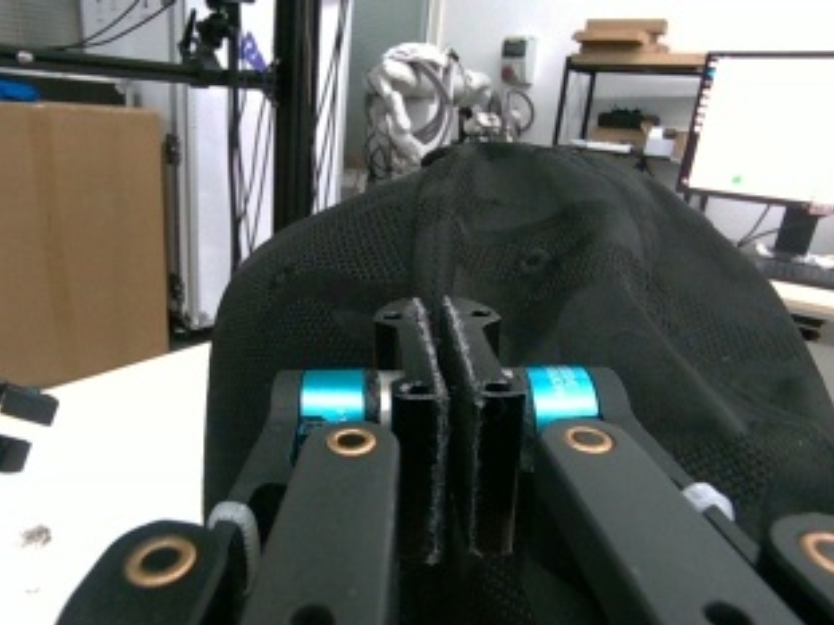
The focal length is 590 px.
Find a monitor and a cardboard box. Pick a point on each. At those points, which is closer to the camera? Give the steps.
Monitor: pixel (813, 132), depth ≈ 145.6 cm
Cardboard box: pixel (22, 183), depth ≈ 175.1 cm
Depths: 145.6 < 175.1
Closer to the camera: monitor
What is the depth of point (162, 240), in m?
2.108
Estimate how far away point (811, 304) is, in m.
1.228
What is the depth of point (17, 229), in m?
1.775
